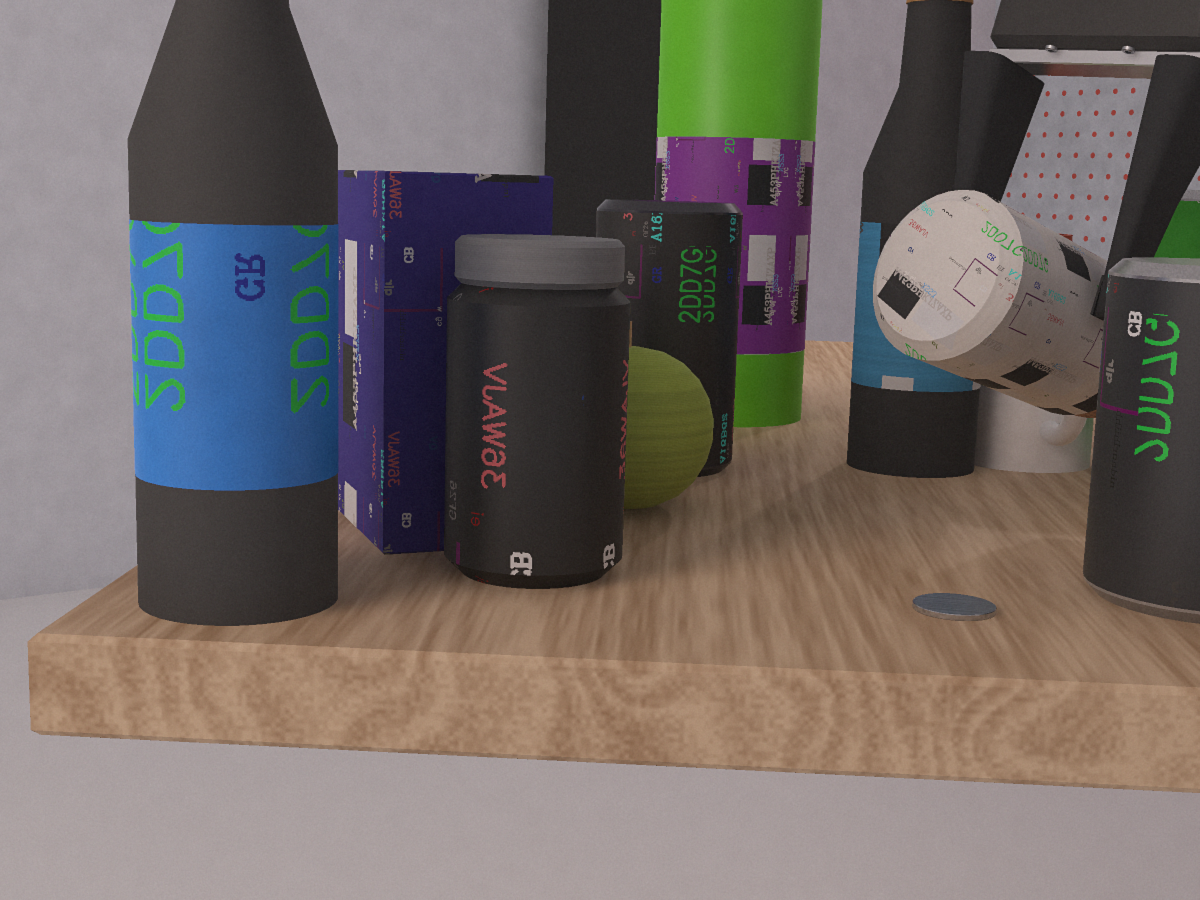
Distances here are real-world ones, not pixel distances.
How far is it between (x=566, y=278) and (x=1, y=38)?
8.902ft

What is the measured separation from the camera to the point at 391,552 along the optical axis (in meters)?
0.54

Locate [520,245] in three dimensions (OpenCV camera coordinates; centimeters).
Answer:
(-2.4, -6.3, 47.5)

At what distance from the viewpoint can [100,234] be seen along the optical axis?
3015 mm

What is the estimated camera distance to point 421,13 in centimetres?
333.2

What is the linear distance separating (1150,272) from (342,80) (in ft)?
9.71

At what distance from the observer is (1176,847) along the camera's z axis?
2.02 meters

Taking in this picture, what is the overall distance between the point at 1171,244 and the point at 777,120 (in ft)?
0.72

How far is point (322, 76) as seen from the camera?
322.5 centimetres

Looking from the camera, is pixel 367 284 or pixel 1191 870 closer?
pixel 367 284

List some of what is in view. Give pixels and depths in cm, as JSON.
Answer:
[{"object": "coin", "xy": [954, 607], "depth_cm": 48.1}]

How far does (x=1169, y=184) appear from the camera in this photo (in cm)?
56.9

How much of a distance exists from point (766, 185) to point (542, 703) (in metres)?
0.46

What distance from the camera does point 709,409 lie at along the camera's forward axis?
613mm

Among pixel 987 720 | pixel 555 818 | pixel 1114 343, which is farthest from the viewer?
pixel 555 818

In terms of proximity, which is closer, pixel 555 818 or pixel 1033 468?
pixel 1033 468

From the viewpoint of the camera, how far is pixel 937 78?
27.24 inches

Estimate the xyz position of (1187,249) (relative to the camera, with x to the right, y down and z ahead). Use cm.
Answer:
(26.6, -9.1, 69.8)
